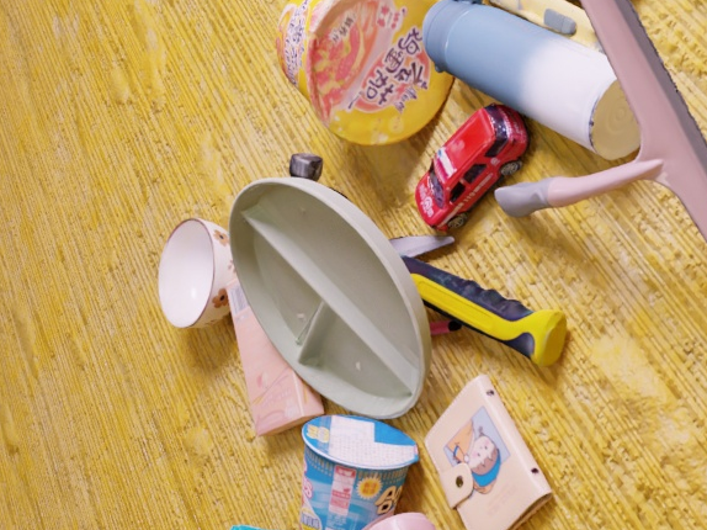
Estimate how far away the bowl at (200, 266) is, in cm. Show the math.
Edges: (195, 218), (195, 327)
Actual span ~ 11.4 cm
Apparent span = 327 - 218 = 109 px
Focal length ~ 1130 px
Distance from the camera = focal length * actual span / apparent span = 1130 * 11.4 / 109 = 118.2 cm
